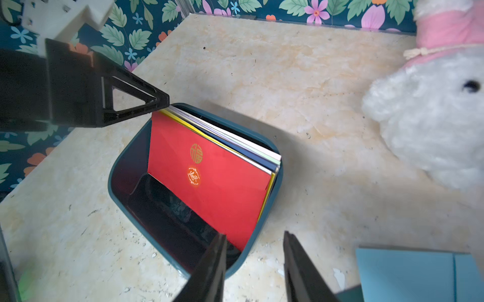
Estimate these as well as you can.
The distance separating the red envelope at (209, 188) from the fingertips is 0.13 m.
